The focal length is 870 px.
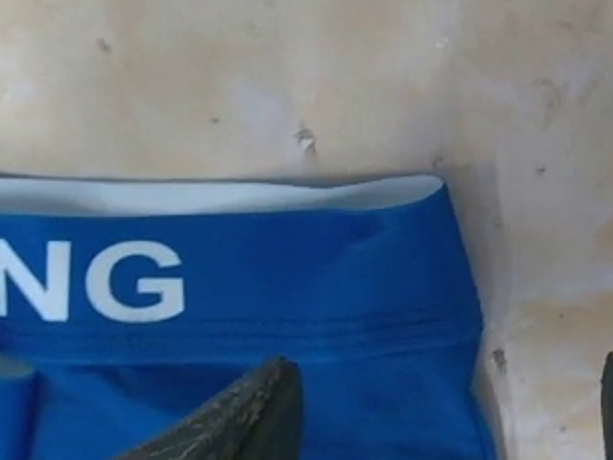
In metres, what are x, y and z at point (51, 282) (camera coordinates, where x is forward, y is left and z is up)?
(0.186, 0.050, -0.011)

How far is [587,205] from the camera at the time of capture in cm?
15.4

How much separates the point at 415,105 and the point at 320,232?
0.030 m

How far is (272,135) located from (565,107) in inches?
2.23

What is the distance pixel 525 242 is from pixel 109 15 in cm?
9.1

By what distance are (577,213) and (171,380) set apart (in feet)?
0.292

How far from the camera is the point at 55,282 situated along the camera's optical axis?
7.31 inches

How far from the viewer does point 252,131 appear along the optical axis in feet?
0.571

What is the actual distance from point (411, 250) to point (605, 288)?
0.123 feet

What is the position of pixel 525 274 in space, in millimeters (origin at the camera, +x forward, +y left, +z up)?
(162, -42, -8)

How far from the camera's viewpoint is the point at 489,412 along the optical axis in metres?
0.172

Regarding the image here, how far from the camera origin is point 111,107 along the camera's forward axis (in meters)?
0.183

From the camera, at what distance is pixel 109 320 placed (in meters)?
0.185

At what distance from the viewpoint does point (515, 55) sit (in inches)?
5.97

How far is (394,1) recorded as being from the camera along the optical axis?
15.7 centimetres

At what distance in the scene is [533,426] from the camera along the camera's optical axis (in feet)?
0.557

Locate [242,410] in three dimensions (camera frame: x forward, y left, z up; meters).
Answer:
(0.116, 0.008, -0.024)
